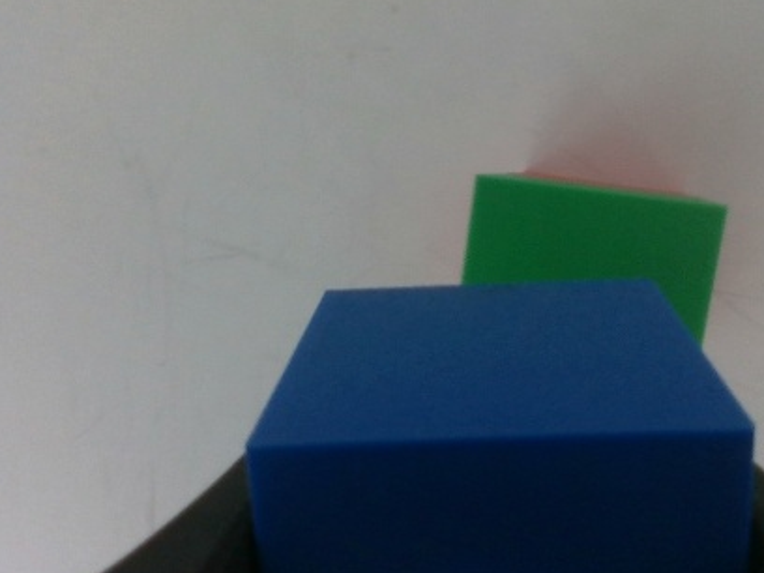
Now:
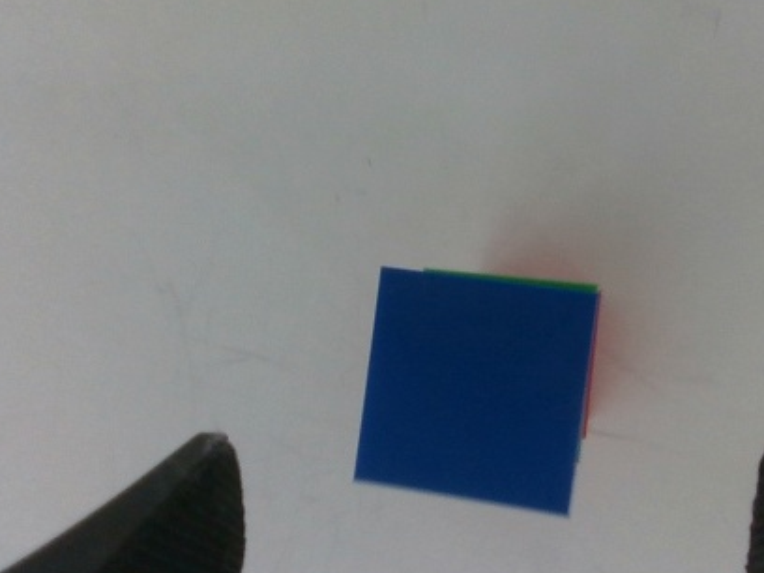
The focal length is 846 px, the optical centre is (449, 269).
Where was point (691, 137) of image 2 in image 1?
out of view
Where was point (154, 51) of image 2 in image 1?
out of view
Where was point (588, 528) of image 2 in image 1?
hidden
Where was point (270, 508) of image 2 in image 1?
hidden
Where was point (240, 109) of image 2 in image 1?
out of view
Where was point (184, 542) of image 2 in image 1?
on the gripper
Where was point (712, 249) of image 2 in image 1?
out of view
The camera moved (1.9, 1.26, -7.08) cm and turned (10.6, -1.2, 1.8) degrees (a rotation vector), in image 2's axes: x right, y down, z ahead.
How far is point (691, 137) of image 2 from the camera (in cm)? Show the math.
In image 1: out of view, so can't triangulate
Estimated depth ~ 33.0 cm
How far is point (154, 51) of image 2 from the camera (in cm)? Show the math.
In image 1: out of view, so can't triangulate
Estimated depth ~ 36.1 cm
